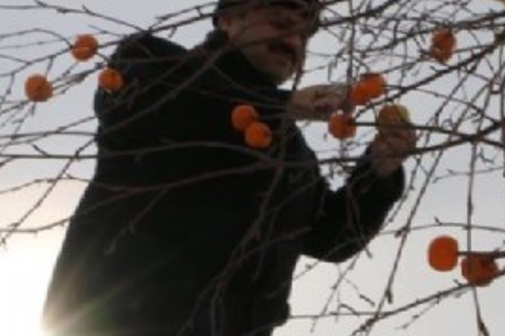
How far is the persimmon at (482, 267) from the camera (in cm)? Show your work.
Edges: (460, 269), (499, 269)
Physical size ≈ 6.4 cm
Apparent size = 499 - 460 = 39 px
Focal length ≈ 1170 px
Distance from the camera = focal length · physical size / apparent size = 1170 · 6.4 / 39 = 192.0 cm
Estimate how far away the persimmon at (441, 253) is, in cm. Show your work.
Edges: (443, 235), (443, 272)
Physical size ≈ 6.9 cm
Apparent size = 272 - 235 = 37 px
Distance from the camera = focal length · physical size / apparent size = 1170 · 6.9 / 37 = 218.2 cm
